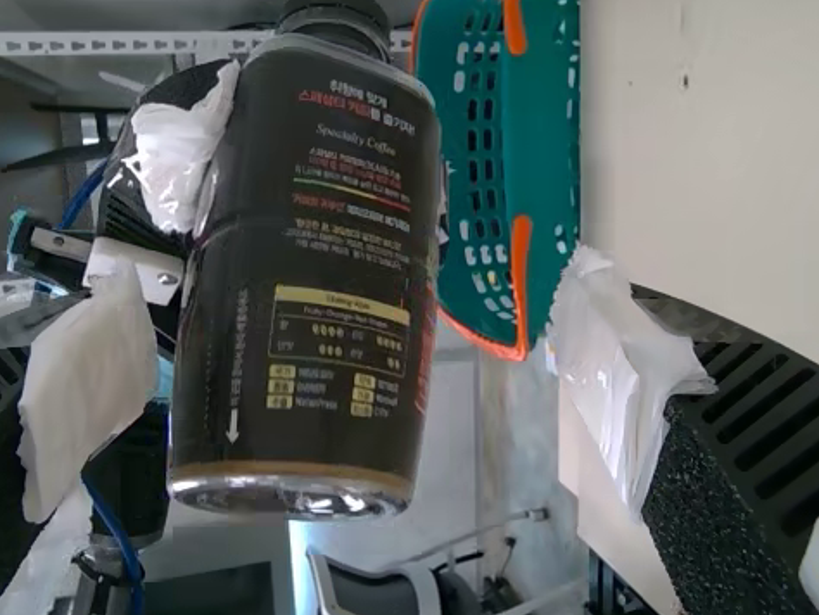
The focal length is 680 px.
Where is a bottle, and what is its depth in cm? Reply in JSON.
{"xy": [308, 272], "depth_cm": 16.2}
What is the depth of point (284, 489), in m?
0.15
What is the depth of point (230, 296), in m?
0.16
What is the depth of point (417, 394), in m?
0.17
